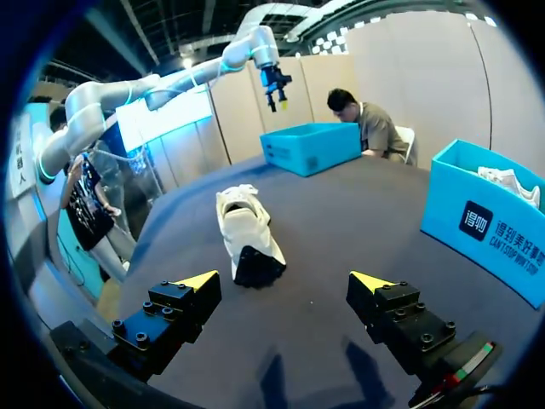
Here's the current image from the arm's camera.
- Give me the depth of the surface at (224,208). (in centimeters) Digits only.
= 29.4
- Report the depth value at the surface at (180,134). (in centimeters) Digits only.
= 168.3
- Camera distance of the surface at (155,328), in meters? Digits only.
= 0.044
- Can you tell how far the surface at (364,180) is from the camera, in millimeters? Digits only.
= 496
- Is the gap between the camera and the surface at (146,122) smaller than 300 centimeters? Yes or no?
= yes
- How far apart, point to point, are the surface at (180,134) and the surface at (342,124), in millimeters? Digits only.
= 1831
